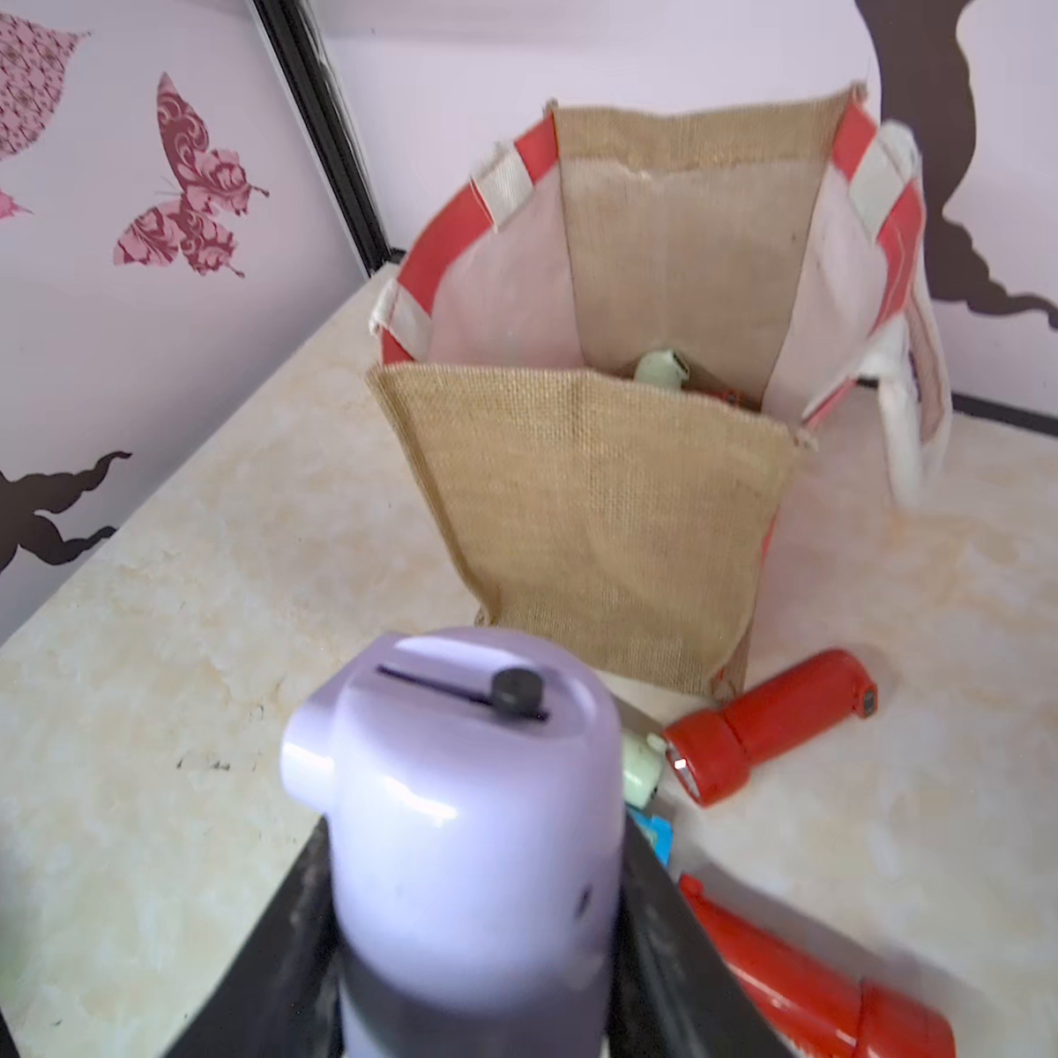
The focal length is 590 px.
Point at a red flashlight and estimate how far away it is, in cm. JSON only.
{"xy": [723, 740], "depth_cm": 33.8}
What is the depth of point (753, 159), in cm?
34.2
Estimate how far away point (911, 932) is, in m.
0.305
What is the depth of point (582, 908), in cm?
6.7
